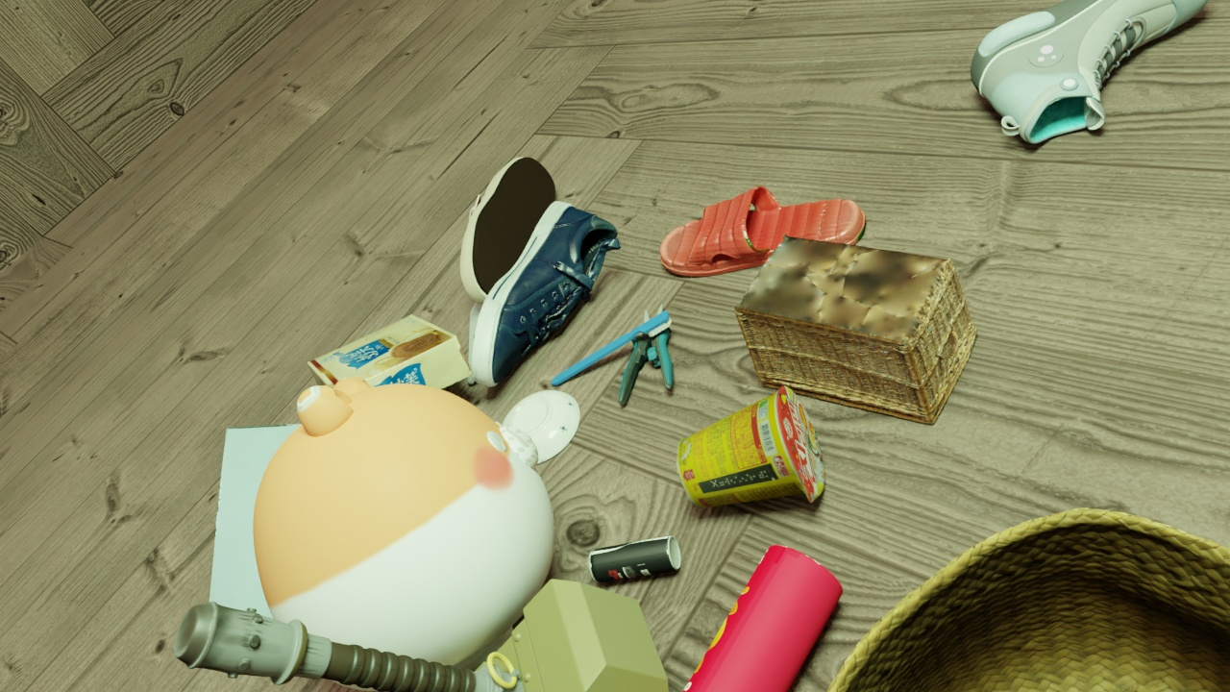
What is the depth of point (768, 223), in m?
1.010
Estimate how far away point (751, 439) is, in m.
0.754
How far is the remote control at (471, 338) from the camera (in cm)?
115.2
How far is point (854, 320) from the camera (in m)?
0.778
